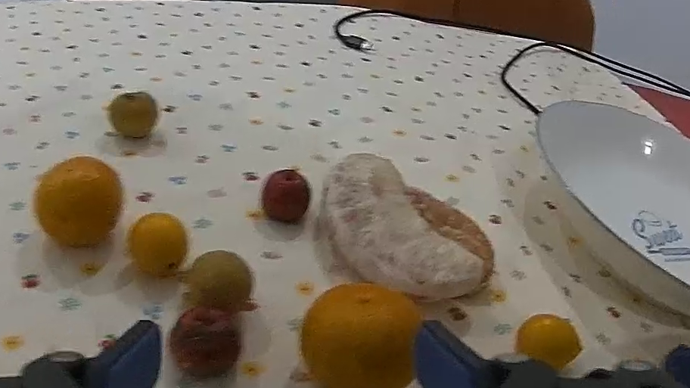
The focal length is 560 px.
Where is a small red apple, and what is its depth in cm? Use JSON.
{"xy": [287, 192], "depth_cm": 25.9}
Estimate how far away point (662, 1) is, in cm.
101.8
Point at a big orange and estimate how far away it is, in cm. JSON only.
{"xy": [358, 332], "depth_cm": 17.7}
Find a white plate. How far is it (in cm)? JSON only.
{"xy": [673, 219], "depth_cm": 31.5}
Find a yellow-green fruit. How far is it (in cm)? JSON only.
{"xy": [131, 113], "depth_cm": 29.4}
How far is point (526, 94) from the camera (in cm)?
44.5
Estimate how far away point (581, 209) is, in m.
0.246
